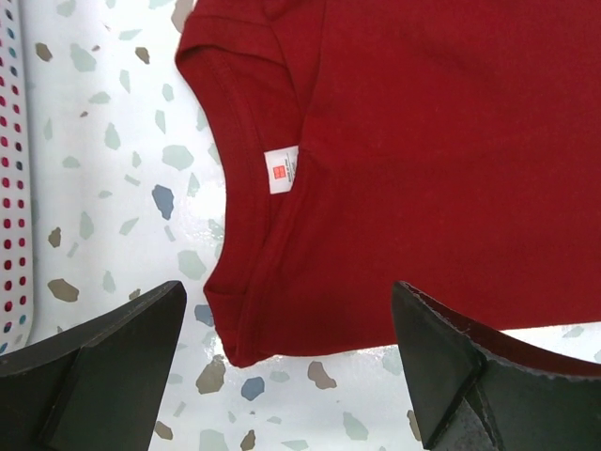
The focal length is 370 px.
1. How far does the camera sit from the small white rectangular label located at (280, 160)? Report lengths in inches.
8.4 inches
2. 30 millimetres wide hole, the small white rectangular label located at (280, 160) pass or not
yes
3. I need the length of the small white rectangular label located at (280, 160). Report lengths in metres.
0.024 metres
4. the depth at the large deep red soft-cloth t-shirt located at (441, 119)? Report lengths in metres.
0.205 metres
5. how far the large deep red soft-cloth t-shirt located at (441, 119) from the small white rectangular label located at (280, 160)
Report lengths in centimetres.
9.4 centimetres
